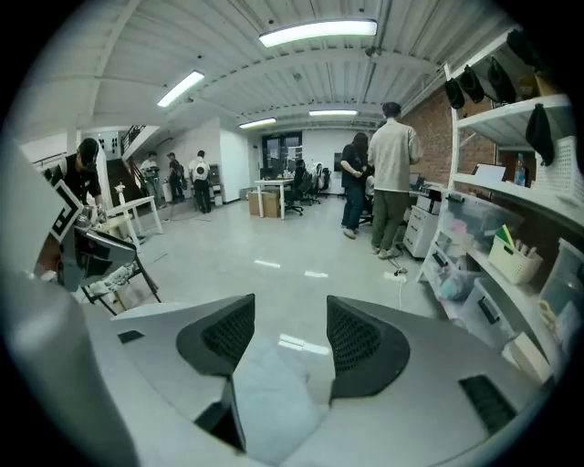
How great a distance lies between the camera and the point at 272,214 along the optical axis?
277.5 centimetres

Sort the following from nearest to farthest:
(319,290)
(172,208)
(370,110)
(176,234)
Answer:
(319,290)
(176,234)
(370,110)
(172,208)

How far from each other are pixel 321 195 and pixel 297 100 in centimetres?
320.4

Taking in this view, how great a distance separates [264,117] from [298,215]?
3293 mm

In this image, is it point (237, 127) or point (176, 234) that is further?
point (237, 127)

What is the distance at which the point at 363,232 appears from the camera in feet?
6.861

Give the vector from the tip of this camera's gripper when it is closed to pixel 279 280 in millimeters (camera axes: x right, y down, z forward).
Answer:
(-97, 399, 1075)

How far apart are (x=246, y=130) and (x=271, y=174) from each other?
3230 mm

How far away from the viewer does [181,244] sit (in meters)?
1.754

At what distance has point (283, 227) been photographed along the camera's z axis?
2306mm

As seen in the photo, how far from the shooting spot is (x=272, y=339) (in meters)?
0.694

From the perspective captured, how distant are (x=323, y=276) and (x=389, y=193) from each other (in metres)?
1.052

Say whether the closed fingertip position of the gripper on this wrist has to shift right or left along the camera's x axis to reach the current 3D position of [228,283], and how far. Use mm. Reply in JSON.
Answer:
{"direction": "left", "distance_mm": 555}

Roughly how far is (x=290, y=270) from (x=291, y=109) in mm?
4163

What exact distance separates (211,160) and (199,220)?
6.981ft

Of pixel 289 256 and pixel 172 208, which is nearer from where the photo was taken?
pixel 289 256

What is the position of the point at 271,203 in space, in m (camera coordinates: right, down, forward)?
(-0.394, -0.510, 2.691)

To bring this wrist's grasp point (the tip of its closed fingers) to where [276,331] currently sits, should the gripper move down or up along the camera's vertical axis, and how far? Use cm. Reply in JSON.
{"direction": "down", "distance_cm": 58.3}

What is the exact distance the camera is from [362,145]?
164.4 cm

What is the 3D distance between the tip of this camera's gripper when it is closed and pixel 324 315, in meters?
0.947

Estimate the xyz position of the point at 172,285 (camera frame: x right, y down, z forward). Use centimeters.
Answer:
(-113.0, 53.0, 102.9)

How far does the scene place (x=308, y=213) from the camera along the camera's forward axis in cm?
303.0

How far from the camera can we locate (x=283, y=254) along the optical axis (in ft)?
5.111

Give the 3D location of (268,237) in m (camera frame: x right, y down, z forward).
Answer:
(-0.326, 0.116, 1.971)

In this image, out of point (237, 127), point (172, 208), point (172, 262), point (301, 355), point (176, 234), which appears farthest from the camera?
point (237, 127)

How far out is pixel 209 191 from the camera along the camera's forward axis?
135.92 inches

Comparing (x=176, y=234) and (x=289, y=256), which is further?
(x=176, y=234)
